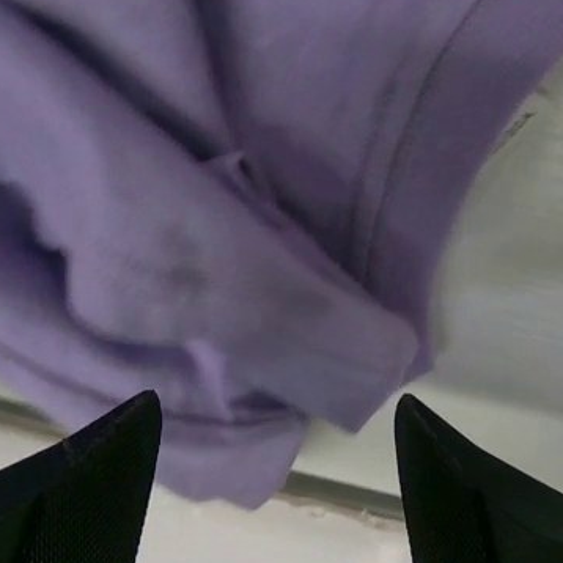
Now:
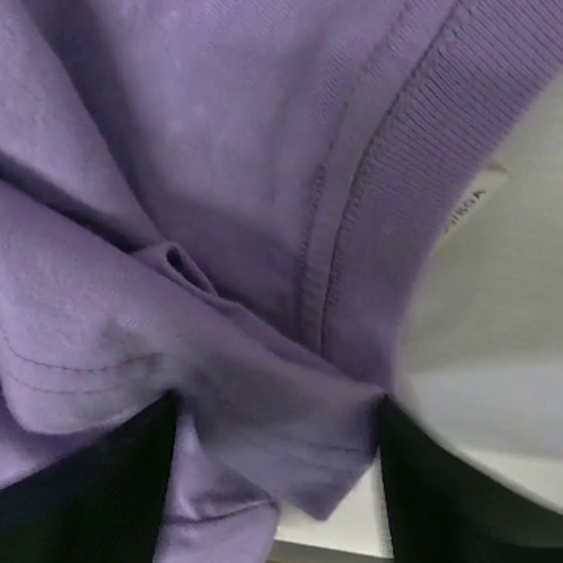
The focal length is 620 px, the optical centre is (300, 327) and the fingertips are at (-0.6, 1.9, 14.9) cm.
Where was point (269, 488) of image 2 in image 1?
[299, 402]
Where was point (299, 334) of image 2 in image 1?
[348, 251]
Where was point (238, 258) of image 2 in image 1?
[301, 170]
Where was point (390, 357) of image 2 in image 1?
[428, 286]
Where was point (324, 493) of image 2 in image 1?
[354, 407]
